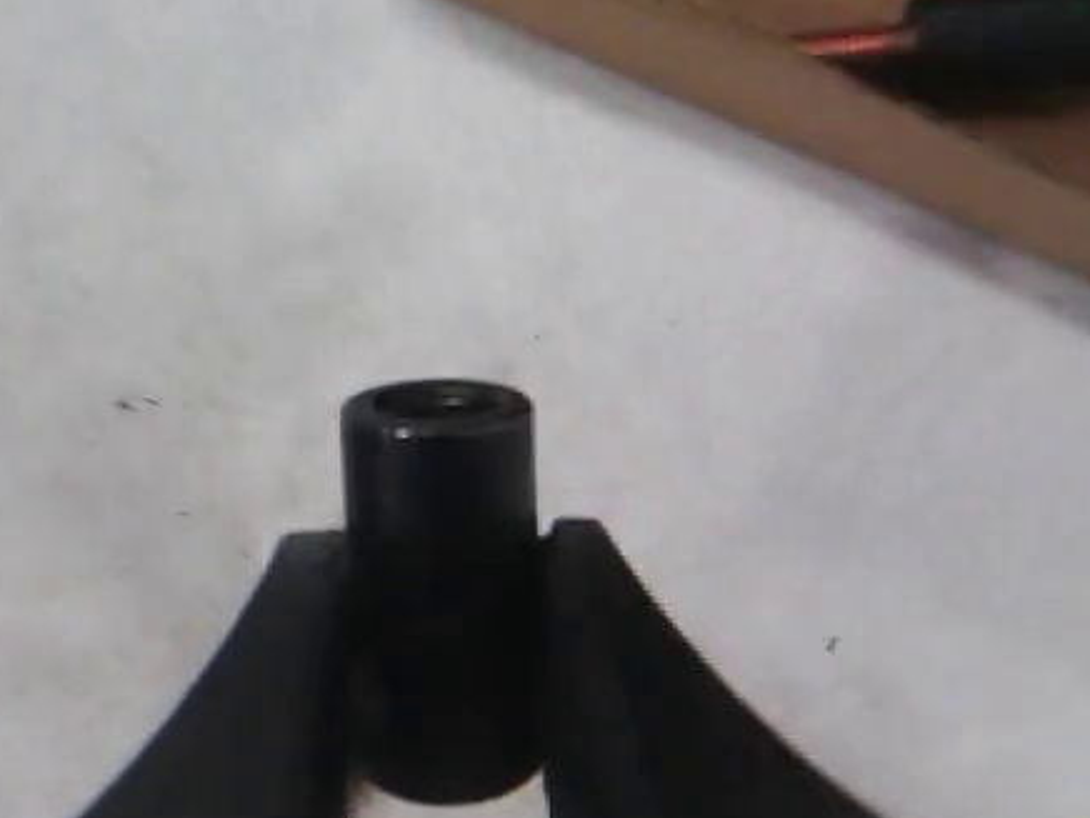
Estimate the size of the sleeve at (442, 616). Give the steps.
Real size ≈ 3.6 cm
Edge pixels: (435, 378), (449, 801)
Apparent size = sqrt((449 - 435)^2 + (801 - 378)^2) = 423 px
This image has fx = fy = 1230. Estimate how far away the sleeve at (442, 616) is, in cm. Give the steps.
Distance = focal length * real size / apparent size = 1230 * 3.6 / 423 = 10.5 cm
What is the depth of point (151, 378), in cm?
21.7
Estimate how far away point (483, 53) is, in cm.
20.7
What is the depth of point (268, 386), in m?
0.21
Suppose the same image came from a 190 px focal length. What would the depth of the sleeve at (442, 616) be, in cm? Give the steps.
Distance = focal length * real size / apparent size = 190 * 3.6 / 423 = 1.6 cm
